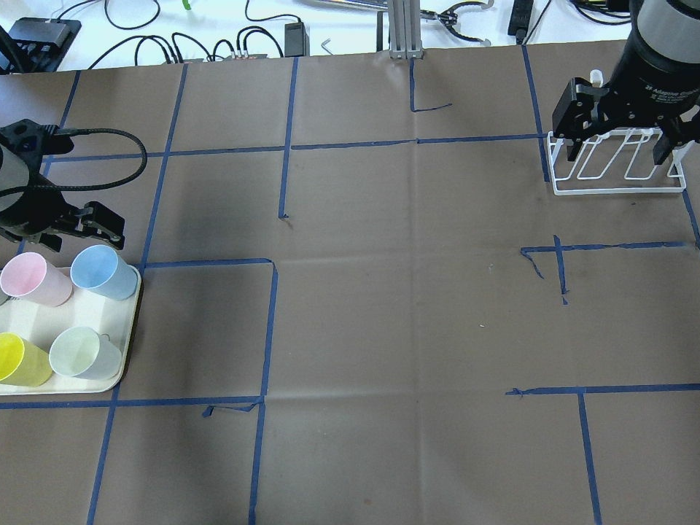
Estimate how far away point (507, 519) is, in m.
0.707
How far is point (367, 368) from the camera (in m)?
0.806
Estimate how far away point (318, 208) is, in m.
0.937
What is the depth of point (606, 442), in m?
0.742
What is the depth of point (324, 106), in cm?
103.5
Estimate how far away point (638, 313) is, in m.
0.822
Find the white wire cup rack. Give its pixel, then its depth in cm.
(617, 162), 93.5 cm
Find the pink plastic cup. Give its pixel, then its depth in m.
(26, 275), 0.859 m
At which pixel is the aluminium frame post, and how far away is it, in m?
(405, 41), 1.029 m
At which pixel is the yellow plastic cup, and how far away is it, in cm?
(3, 356), 80.1 cm
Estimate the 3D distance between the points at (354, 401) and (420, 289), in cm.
21.2
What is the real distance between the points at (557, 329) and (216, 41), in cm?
101.1
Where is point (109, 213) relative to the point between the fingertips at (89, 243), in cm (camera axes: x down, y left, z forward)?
-3.6, -6.8, -6.9
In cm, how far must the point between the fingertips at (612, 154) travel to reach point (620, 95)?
12.3
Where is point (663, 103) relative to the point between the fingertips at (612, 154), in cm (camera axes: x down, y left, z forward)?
-1.4, 1.3, -13.4
